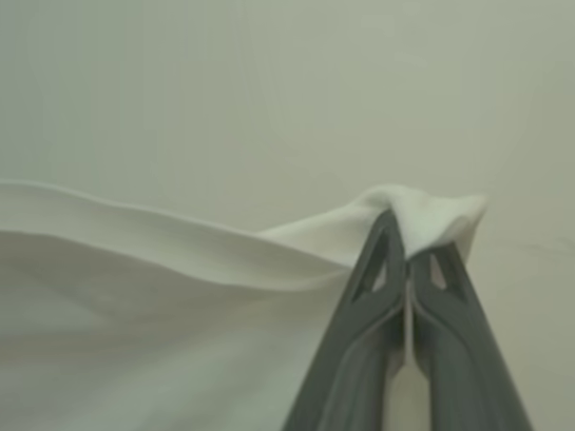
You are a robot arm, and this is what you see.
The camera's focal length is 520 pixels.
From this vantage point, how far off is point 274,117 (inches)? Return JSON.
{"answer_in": 21.2}
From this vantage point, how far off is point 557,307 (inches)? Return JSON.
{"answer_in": 17.6}
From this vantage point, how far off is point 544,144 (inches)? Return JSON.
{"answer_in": 18.6}
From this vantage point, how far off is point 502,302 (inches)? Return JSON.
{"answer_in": 18.2}
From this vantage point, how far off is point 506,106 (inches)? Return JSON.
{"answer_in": 19.2}
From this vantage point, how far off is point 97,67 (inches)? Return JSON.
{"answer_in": 23.3}
